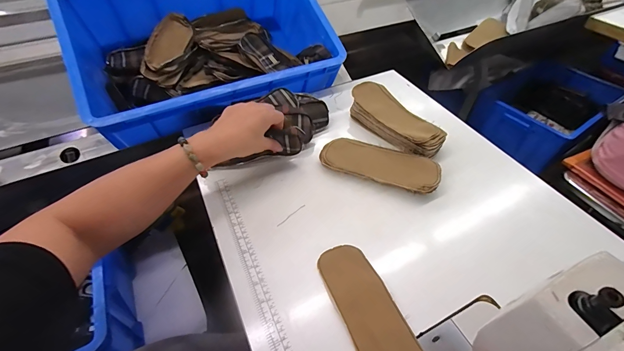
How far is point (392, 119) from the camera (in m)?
0.548
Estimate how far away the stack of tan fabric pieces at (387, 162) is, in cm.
51.9
